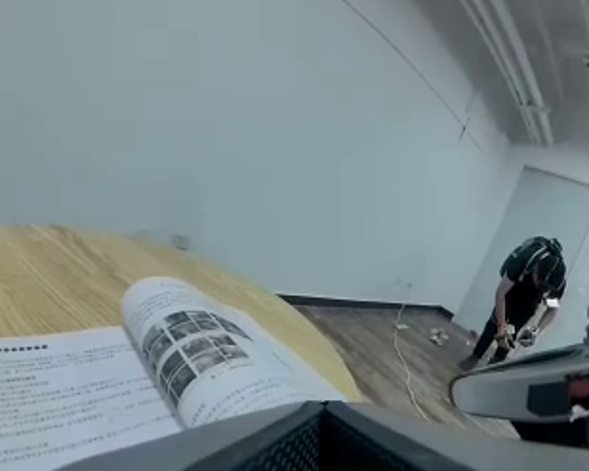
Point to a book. column 71, row 376
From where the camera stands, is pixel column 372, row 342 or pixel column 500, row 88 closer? pixel column 372, row 342
